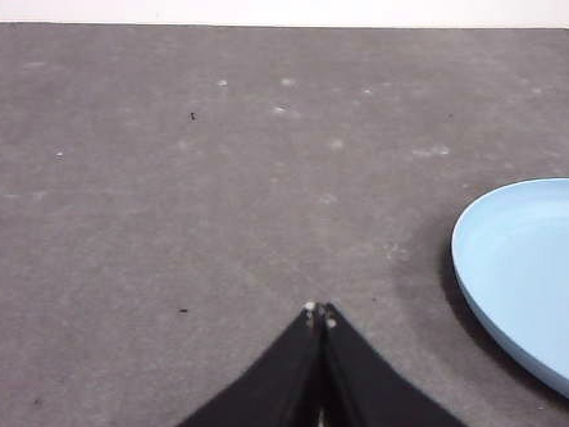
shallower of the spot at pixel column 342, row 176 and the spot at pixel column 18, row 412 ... the spot at pixel column 18, row 412
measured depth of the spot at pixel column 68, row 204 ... 391 mm
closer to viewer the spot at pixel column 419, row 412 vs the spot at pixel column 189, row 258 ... the spot at pixel column 419, row 412
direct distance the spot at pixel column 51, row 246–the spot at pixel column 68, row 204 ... 46 mm
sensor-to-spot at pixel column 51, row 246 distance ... 353 mm
